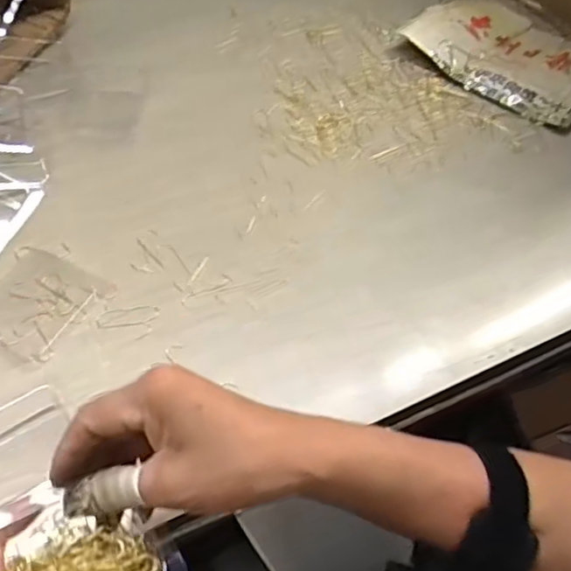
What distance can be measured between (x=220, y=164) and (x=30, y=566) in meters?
0.38

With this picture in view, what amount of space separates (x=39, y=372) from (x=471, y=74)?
501mm

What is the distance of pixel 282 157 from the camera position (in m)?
0.59

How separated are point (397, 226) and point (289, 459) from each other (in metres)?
0.30

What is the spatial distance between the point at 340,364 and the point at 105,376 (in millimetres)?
167

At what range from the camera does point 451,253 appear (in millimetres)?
537

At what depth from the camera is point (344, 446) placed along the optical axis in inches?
12.53

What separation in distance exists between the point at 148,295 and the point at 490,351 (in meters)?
0.26

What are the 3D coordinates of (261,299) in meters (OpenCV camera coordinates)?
(-0.019, 0.011, 0.496)

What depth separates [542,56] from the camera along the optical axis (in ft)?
2.20

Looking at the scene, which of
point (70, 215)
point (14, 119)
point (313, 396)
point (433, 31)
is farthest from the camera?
point (433, 31)

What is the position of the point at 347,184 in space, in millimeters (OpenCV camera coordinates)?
(56, -91, 570)

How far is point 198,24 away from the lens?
718 millimetres

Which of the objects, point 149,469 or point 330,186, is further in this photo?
point 330,186

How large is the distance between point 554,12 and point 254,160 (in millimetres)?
450

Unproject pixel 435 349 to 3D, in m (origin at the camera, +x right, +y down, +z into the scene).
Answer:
(0.111, 0.047, 0.472)

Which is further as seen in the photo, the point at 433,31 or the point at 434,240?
the point at 433,31

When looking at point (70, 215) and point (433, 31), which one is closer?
point (70, 215)

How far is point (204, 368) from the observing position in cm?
46.2

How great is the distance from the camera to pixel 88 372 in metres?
0.45

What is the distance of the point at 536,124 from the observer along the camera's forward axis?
0.63 metres

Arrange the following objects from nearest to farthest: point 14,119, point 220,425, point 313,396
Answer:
point 220,425 → point 313,396 → point 14,119

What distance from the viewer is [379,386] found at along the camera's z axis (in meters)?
0.45
